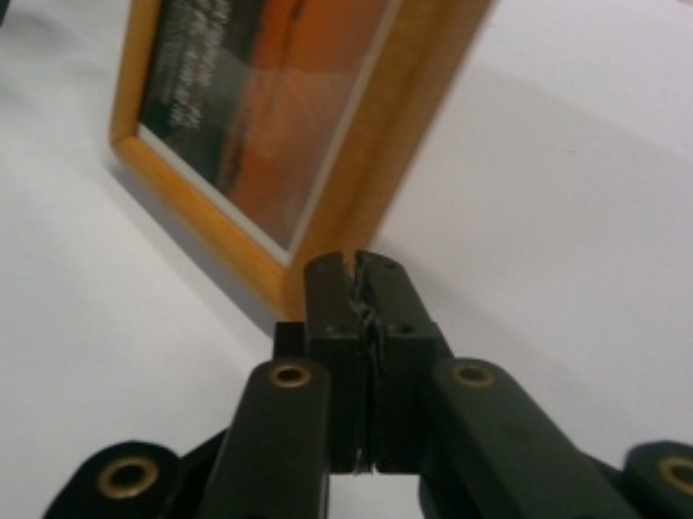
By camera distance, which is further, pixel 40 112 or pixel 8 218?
pixel 40 112

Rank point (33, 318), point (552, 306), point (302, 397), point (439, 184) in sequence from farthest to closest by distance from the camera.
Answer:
point (439, 184) → point (552, 306) → point (33, 318) → point (302, 397)

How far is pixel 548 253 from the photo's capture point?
19.4 cm

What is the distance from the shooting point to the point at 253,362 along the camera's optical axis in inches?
6.13

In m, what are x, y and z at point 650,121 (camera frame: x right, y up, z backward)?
(0.147, 0.067, -0.257)

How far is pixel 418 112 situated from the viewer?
0.412ft

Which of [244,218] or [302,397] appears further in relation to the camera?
[244,218]

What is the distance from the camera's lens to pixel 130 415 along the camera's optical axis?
0.462ft

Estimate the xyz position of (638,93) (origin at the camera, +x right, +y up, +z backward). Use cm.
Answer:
(15.1, 8.6, -27.4)

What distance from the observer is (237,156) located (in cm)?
16.4

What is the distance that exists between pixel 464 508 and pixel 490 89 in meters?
0.245

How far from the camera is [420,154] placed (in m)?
0.229

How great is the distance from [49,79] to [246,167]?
6.30 inches

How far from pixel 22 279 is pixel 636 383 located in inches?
8.11

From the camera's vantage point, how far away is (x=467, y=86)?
0.267m

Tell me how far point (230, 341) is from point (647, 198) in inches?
7.11

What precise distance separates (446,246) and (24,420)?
15.0 centimetres

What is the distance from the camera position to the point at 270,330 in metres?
0.164

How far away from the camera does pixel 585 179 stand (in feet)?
0.738

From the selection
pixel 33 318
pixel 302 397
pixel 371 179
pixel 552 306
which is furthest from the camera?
pixel 552 306

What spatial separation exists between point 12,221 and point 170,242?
64 mm

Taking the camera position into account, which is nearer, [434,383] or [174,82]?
[434,383]

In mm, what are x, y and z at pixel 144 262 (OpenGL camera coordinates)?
(-73, -1, -177)
